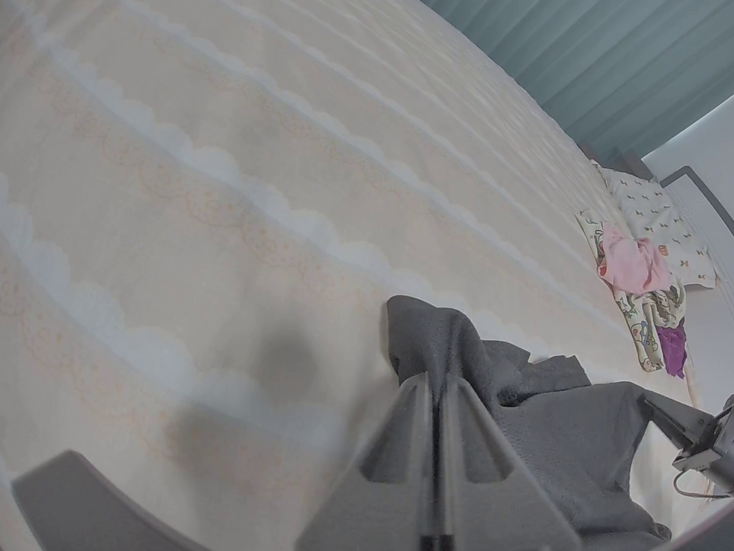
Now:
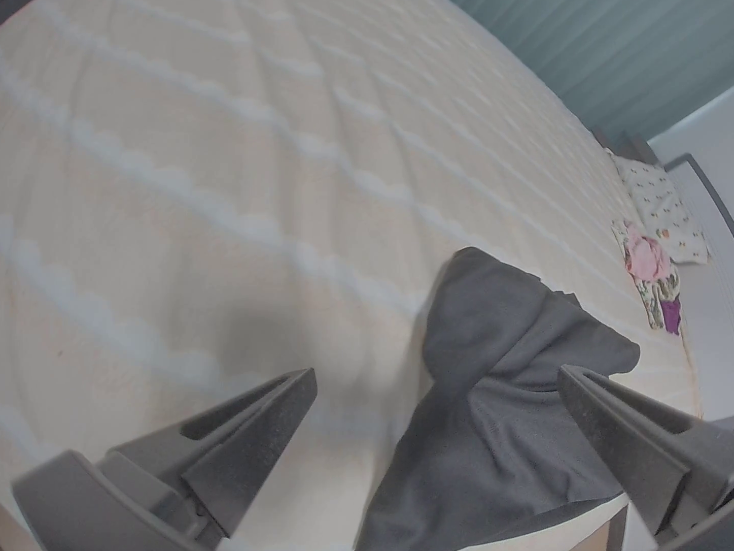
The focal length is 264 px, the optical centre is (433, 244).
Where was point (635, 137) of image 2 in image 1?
[628, 153]
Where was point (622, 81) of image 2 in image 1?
[610, 89]
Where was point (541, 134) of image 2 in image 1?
[459, 79]
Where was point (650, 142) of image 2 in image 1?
[645, 159]
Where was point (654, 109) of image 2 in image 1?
[647, 122]
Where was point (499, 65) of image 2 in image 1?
[434, 29]
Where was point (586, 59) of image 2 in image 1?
[568, 63]
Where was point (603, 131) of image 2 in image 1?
[592, 147]
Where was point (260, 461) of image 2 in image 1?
on the gripper
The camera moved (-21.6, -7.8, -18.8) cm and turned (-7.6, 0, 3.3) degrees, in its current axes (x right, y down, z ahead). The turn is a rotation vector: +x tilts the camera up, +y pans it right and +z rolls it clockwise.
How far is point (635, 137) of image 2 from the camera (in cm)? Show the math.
Same point in image 1: (628, 153)
Lens distortion: too large to triangulate
Depth by eye ≈ 149.0 cm
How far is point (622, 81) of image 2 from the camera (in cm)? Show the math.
Same point in image 1: (610, 89)
Lens distortion: too large to triangulate
Depth by eye ≈ 122.7 cm
